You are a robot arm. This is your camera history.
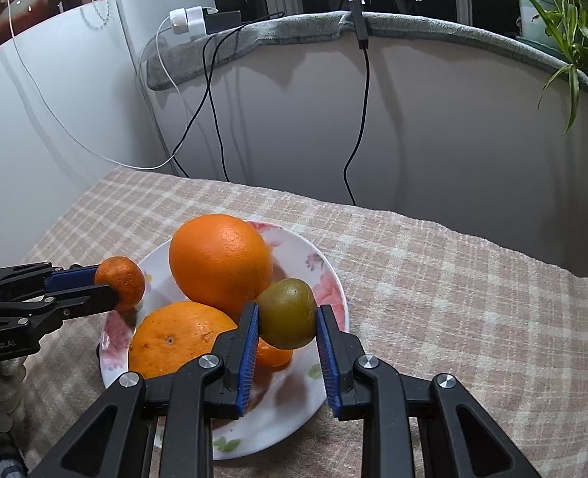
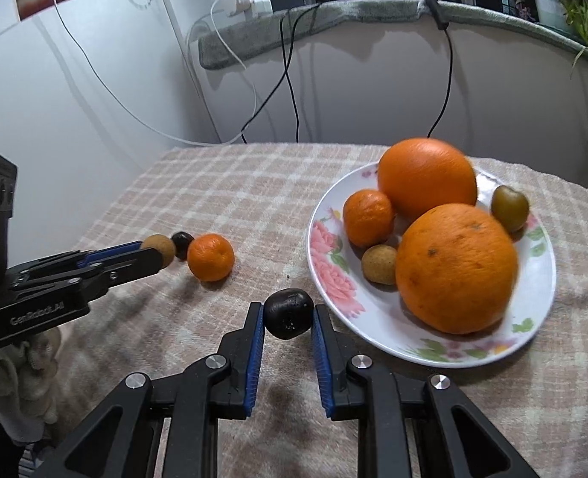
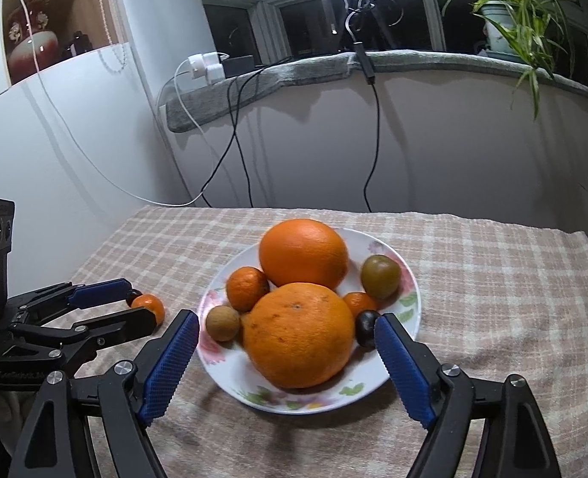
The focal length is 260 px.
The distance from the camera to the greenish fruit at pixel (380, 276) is 7.2 inches.
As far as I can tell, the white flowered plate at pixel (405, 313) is 6.8 inches from the camera.
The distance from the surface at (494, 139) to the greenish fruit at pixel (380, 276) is 13.5 inches.
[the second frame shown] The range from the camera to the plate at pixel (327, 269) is 6.1 inches.
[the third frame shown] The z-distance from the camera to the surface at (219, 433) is 5.7 inches.
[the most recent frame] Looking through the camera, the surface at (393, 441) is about 4.8 inches away.
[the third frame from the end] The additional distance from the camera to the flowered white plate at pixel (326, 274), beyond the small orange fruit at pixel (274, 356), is 1.1 inches.
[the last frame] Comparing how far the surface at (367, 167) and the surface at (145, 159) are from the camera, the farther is the surface at (145, 159).
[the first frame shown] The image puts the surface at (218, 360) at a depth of 3.0 inches.
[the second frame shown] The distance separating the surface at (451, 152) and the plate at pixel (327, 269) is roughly 4.5 inches.
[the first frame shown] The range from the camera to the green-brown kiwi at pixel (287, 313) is 4.5 inches.
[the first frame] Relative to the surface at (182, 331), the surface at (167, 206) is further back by 7.5 inches.
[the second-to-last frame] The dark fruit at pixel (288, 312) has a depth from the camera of 4.4 inches.
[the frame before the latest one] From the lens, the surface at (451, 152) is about 5.7 inches away.
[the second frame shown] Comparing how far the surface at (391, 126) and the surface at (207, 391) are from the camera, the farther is the surface at (391, 126).
